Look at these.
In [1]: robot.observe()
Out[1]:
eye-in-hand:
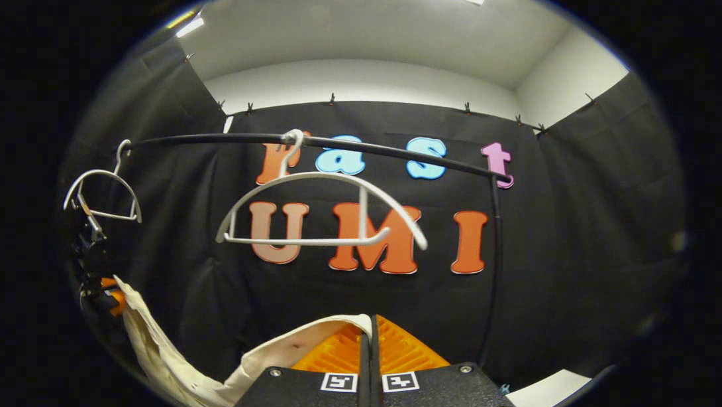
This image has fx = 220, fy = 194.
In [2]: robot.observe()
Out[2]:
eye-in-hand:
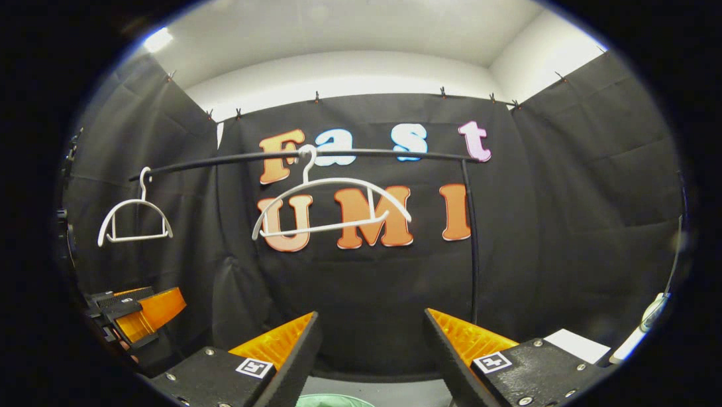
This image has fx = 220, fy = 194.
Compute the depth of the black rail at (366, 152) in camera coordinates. Close to 19.4 inches.
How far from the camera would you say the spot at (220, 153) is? 42.0 inches.
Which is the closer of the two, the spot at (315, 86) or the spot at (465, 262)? the spot at (465, 262)
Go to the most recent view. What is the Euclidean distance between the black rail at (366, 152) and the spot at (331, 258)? Roughly 27.8 inches.
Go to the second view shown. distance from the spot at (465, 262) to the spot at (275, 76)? I get 87.9 inches.
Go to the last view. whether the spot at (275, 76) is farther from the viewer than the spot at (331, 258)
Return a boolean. True
